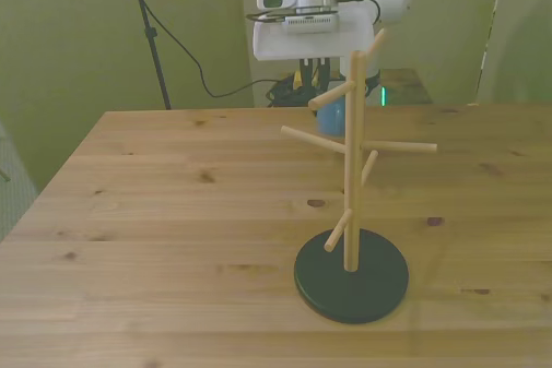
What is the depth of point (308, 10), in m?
0.67
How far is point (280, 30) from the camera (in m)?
0.70
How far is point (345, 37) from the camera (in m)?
0.69
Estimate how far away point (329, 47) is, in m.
0.69
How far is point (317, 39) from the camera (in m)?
0.69
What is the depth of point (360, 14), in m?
0.68
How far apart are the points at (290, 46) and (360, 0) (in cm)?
13.2
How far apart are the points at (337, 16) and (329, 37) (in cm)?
3.4
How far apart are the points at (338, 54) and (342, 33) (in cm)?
3.3
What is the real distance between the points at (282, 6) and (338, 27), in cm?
9.5
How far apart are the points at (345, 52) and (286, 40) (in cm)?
9.7
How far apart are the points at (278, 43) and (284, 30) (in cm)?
2.3
